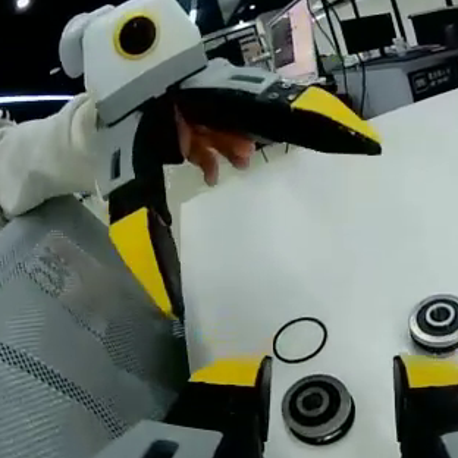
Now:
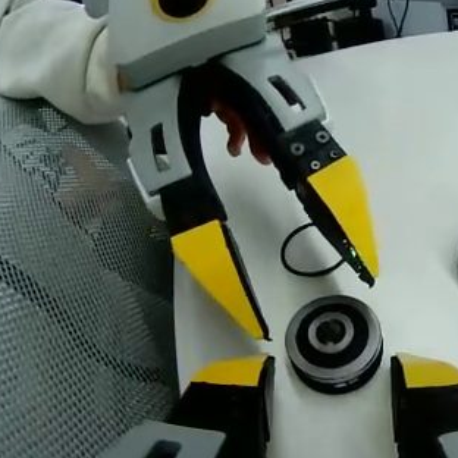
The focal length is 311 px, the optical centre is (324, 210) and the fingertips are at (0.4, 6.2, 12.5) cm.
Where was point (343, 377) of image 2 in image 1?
[324, 431]
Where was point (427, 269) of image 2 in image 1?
[386, 344]
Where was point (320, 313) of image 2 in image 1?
[304, 388]
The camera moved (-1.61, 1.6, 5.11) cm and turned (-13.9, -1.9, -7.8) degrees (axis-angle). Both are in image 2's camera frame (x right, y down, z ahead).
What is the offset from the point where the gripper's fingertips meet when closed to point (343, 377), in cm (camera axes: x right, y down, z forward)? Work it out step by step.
Same point in image 1: (324, 431)
Lens distortion: too large to triangulate
Depth ≈ 10.9 cm
Right of the camera ≈ 0.8 cm
Down from the camera ≈ 6.5 cm
Offset = (right, down, depth) - fingertips = (0.8, 6.5, 10.9) - (0.4, 6.2, 12.5) = (0.4, 0.3, -1.6) cm
Between the fingers? yes
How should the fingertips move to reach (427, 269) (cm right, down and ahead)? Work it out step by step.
Same point in image 1: (386, 344)
Lens distortion: significant, but it mostly cancels in the depth
Corrected for the turn = (386, 344) rotated by (13.9, 1.9, 7.8) degrees = (379, 269)
Parallax in x = 379 - 427 = -48 px
Pixels from centre = 379 - 324 = 55 px
Depth = (focal length · move right - pixels from centre · move ahead) / parallax = (311 · (-1.61) - 55 · 5.11) / (-48) = (-500.71 - 281.05) / (-48) = -781.76 / (-48) = 16.3 cm
Right of the camera ≈ 5.7 cm
Down from the camera ≈ 3.3 cm
Offset = (right, down, depth) - fingertips = (5.7, 3.3, 16.3) - (0.4, 6.2, 12.5) = (5.3, -2.9, 3.8) cm
Between the fingers? no
